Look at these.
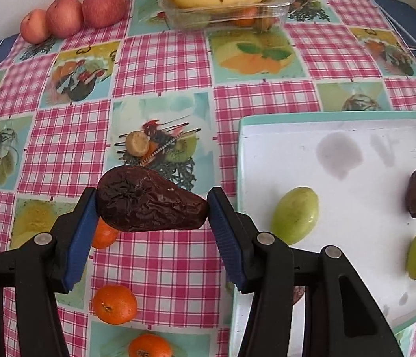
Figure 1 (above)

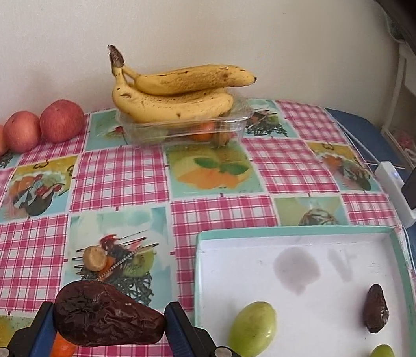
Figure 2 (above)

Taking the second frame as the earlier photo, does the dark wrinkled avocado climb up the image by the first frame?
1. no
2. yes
2

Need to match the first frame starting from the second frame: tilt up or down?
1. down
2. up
1

